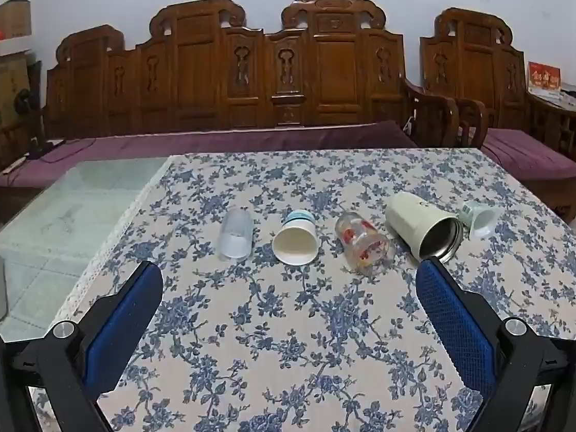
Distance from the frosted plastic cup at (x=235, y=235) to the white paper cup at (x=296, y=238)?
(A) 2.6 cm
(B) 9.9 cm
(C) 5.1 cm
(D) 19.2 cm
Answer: (B)
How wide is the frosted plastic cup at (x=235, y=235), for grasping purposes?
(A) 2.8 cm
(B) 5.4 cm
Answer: (B)
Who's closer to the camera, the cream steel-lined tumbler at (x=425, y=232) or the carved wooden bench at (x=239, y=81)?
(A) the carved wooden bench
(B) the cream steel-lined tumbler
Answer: (B)
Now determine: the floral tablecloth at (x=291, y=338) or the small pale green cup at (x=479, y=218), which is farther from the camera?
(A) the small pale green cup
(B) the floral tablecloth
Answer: (A)
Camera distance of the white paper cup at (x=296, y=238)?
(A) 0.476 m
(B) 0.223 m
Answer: (A)
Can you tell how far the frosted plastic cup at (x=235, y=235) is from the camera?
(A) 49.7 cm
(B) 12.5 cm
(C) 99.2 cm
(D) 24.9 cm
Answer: (A)
